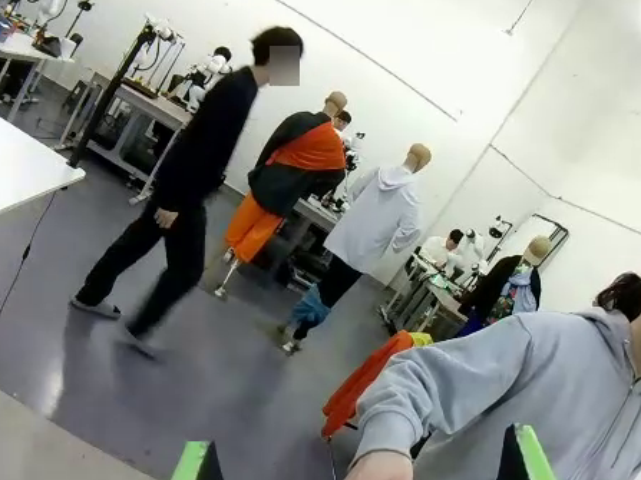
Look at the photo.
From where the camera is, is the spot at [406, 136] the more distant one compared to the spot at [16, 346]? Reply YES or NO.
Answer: YES.
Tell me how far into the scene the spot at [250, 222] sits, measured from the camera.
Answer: Roughly 3.49 m.
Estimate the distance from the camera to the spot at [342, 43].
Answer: Roughly 5.55 m.
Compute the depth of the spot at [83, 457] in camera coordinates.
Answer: Roughly 1.65 m.
